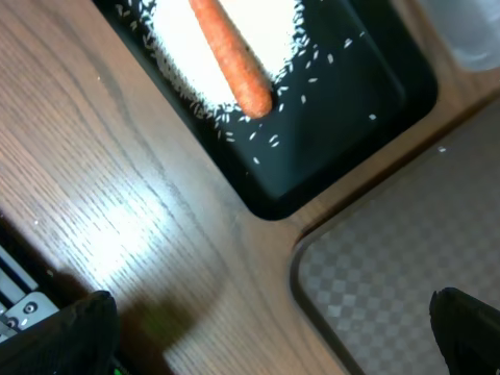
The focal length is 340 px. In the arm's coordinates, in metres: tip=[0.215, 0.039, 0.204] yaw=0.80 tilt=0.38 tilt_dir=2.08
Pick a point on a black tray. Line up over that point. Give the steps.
Black tray: at (377, 82)
Going straight down, the gripper lands at: (244, 204)
Gap right in the picture ~ 0.120 m
Gap up in the picture ~ 0.109 m
Picture right, in the arm's axes = (cos(yaw), sin(yaw)) = (cos(0.80), sin(0.80)) = (0.697, 0.717)
Picture up, in the arm's axes = (-sin(yaw), cos(yaw)) = (-0.717, 0.697)
Move = gap right * picture right + gap up * picture up = 0.120 * (0.697, 0.717) + 0.109 * (-0.717, 0.697) = (0.005, 0.162) m
New position = tip + move = (0.215, 0.039) + (0.005, 0.162) = (0.220, 0.201) m
Distance to move = sqrt(0.005**2 + 0.162**2) = 0.162 m
Lined up to begin with (within 0.02 m)? 0.162 >= 0.02, so no
